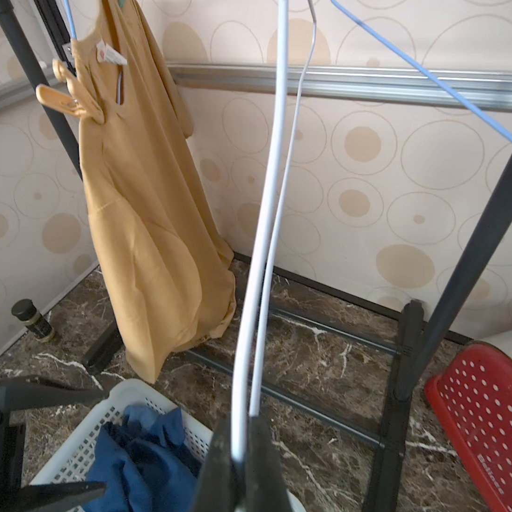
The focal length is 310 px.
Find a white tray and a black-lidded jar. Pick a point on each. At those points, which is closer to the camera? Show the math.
White tray: at (69, 465), depth ≈ 46.0 cm
Black-lidded jar: at (25, 310), depth ≈ 65.9 cm
Depths: 46.0 < 65.9
Closer: white tray
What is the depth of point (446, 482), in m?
0.461
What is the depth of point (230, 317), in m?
0.684
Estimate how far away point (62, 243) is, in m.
0.844
